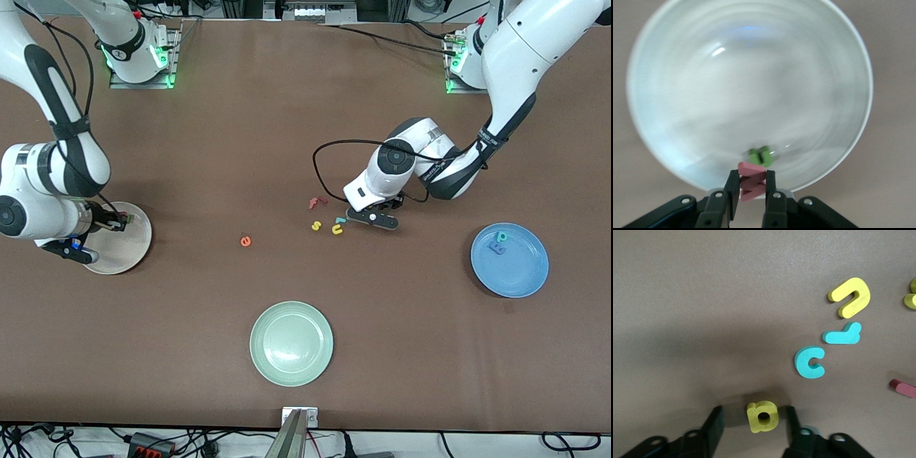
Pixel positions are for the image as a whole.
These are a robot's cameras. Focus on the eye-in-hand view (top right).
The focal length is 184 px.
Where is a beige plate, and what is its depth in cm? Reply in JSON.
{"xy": [684, 95], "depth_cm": 16.5}
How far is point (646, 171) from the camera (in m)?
0.208
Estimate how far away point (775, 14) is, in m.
0.136
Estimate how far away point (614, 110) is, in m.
0.173
